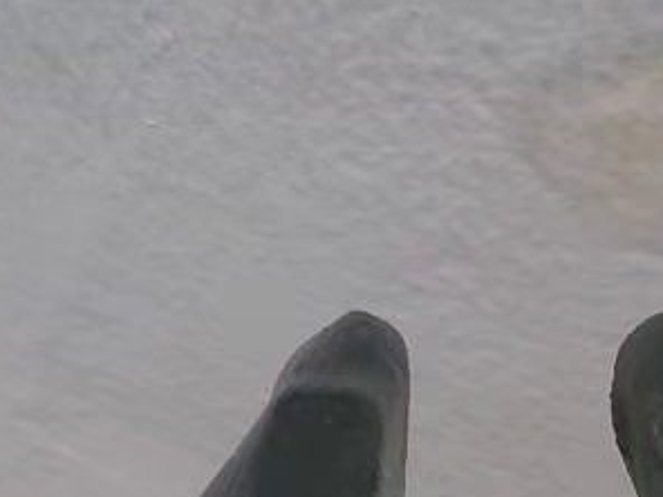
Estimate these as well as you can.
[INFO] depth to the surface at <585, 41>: 4.3 in
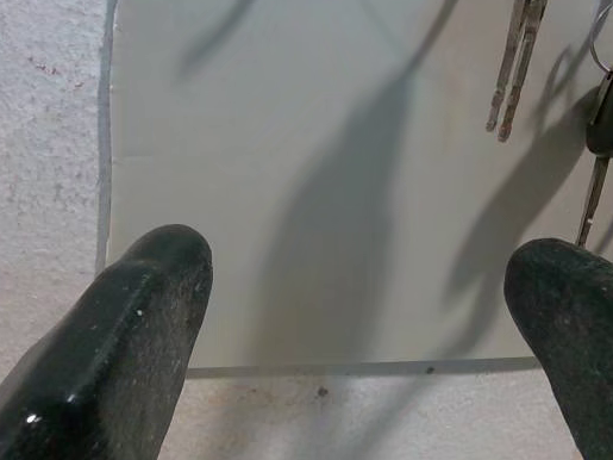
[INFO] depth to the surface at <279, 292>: 7.5 in
